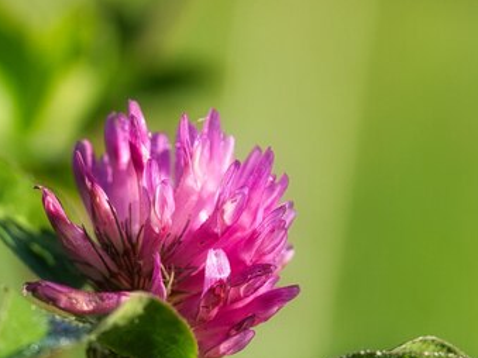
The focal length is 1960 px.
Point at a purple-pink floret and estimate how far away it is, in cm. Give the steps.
Position in the image: (176, 229)
Edges: (44, 189), (298, 288)
Apparent size = √((298 − 44)² + (288 − 189)²) = 273 px
Physical size ≈ 2.5 cm
Depth = focal length × physical size / apparent size = 1960 × 2.5 / 273 = 17.9 cm
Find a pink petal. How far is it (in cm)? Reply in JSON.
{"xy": [74, 237], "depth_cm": 18.0}
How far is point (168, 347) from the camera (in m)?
0.167
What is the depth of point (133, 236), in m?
0.181
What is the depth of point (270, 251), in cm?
18.0
